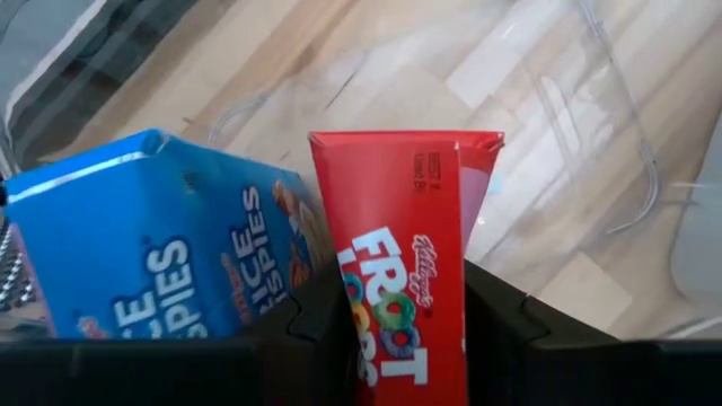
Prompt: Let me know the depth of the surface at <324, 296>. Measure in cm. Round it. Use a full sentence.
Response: The distance from the camera to the surface at <324, 296> is 8 centimeters.

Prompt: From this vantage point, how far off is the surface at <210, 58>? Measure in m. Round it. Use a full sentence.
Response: The distance between the lens and the surface at <210, 58> is 0.20 meters.

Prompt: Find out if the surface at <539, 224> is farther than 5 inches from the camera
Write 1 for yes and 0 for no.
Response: 1

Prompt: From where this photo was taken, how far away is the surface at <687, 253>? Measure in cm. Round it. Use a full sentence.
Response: The z-distance from the camera to the surface at <687, 253> is 20 centimeters.

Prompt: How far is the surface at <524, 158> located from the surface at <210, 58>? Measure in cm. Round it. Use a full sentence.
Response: In the real scene, the surface at <524, 158> and the surface at <210, 58> are separated by 18 centimeters, point to point.

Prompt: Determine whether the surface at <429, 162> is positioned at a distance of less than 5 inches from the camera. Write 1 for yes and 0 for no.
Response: 1

